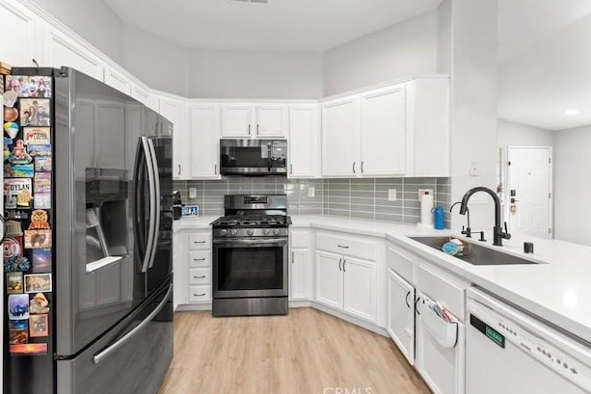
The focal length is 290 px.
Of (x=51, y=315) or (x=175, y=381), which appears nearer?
(x=51, y=315)

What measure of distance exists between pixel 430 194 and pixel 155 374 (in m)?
2.56

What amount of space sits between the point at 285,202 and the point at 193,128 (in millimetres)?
1356

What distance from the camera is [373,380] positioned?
1.95 m

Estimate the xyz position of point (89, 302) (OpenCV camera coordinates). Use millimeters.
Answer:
(-817, 416, 1127)

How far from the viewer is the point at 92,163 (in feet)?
3.73

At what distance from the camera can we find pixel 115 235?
1.32m

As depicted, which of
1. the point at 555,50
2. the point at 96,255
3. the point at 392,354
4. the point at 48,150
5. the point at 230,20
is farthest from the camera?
the point at 555,50

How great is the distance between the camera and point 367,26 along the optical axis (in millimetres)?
2982

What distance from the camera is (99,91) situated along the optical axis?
1181 millimetres

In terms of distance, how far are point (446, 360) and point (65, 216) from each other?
6.29 feet

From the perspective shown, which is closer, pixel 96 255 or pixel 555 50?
pixel 96 255

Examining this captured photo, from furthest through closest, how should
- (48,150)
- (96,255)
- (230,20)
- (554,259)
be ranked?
(230,20), (554,259), (96,255), (48,150)

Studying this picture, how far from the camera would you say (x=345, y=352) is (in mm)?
2279

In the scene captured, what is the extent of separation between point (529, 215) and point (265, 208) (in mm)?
6304

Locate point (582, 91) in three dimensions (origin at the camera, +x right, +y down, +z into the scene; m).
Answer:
(4.51, -1.65, 4.54)

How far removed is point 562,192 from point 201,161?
7.66 m

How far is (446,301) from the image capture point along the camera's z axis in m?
1.54

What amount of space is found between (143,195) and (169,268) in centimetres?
64

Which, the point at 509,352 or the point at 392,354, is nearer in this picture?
the point at 509,352

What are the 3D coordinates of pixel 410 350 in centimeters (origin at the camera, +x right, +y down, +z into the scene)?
(79, 105, 197)

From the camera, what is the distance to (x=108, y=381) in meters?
1.23

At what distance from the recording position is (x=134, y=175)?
1.41 metres
